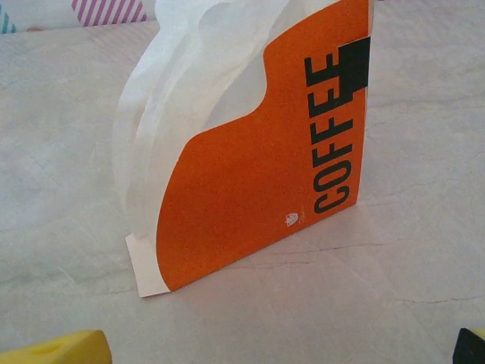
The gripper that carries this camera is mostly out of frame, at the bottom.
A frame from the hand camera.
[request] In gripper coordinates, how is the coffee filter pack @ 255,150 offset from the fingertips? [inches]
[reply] left 0.4 in, then up 1.3 in, then forward 2.8 in
